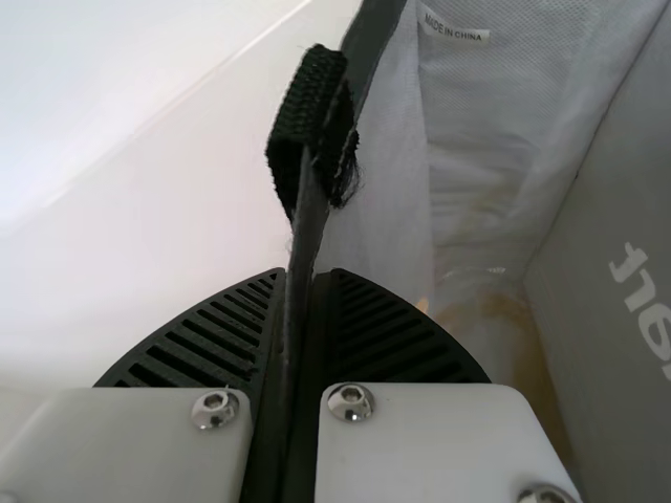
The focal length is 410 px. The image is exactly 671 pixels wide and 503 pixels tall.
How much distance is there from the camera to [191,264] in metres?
0.481

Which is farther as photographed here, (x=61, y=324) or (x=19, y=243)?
(x=61, y=324)

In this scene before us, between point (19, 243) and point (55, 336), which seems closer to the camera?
point (19, 243)

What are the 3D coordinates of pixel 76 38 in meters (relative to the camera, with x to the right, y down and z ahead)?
(-0.196, -0.157, 0.306)

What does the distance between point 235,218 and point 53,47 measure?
211mm

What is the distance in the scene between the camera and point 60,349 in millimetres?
547

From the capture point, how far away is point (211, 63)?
0.333m

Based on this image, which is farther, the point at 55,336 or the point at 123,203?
the point at 55,336

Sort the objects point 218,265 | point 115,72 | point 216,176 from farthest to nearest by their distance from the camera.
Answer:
point 218,265 > point 216,176 > point 115,72

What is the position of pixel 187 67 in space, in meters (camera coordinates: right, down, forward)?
(-0.121, -0.145, 0.331)

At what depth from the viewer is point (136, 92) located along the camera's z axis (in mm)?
339

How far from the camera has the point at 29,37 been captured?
30.2cm

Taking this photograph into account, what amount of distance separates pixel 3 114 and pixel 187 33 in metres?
0.173

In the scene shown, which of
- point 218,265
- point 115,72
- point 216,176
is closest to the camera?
point 115,72

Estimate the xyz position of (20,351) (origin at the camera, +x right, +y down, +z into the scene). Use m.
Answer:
(-0.406, 0.137, 0.521)

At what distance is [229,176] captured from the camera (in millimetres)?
408

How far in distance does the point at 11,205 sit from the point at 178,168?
0.169 meters

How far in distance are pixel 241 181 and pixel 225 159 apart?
0.029m

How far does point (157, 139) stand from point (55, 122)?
84mm

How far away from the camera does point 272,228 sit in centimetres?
46.6

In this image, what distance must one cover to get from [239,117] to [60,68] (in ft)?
0.465

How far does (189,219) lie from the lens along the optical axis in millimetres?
435

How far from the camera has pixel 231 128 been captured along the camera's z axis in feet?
1.224
